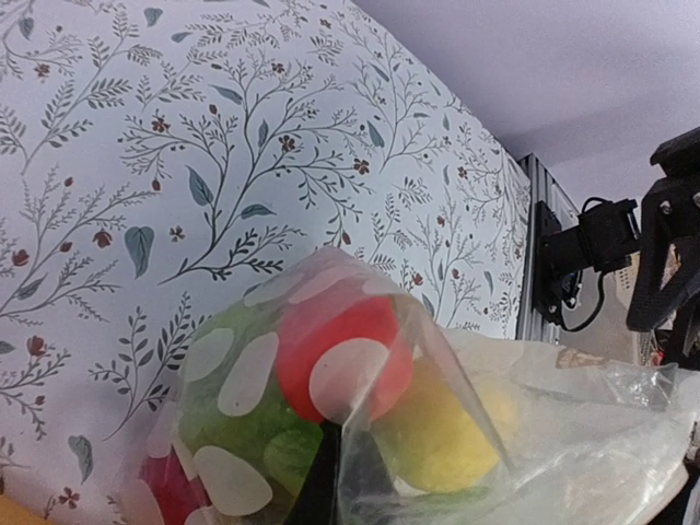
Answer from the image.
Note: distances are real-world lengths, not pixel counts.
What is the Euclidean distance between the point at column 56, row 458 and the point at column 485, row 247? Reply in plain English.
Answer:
Best guess: 437mm.
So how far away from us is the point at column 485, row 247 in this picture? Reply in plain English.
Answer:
It's roughly 412mm from the lens.
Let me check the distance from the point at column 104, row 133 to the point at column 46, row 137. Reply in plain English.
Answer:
Best guess: 43mm.
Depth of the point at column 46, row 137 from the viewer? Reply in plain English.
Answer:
Maybe 187mm.
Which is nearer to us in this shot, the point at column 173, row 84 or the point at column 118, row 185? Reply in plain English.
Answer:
Closer: the point at column 118, row 185
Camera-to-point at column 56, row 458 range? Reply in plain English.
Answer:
Looks like 141mm.
